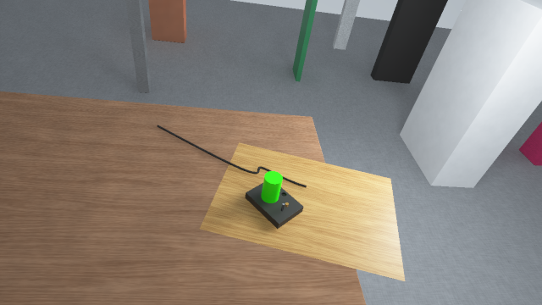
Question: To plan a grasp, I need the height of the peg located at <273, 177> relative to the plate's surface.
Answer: 6.6 cm.

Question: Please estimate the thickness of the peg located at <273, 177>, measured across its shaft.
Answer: 4.2 cm.

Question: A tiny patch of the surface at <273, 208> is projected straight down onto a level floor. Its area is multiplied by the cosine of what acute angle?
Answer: 0 degrees.

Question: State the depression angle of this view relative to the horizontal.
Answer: 39 degrees.

